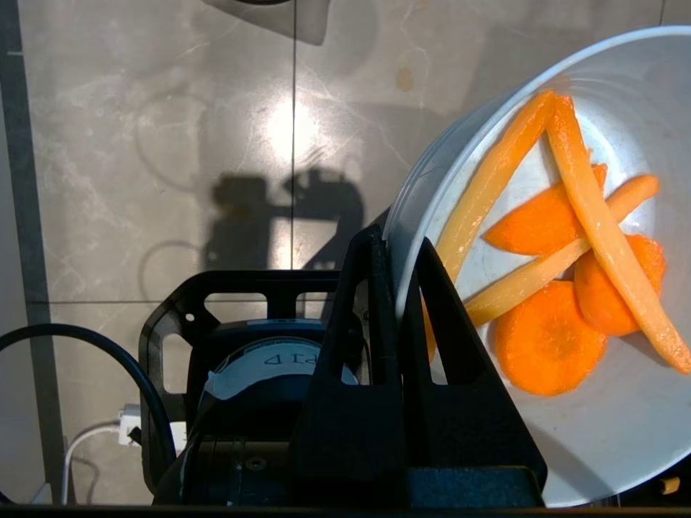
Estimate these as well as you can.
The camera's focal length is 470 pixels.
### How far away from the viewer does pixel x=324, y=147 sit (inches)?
Depth: 28.7 inches.

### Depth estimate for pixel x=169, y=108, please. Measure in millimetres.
Approximately 689 millimetres.

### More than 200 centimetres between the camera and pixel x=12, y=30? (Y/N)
N

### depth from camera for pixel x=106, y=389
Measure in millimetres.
Depth: 758 millimetres.

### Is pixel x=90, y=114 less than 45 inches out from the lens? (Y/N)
Y

